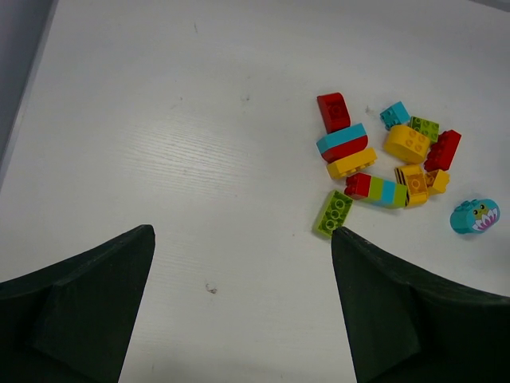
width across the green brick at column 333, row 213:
1.5 inches
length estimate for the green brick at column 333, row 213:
2.6 inches
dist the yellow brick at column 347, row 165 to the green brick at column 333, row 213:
2.7 inches
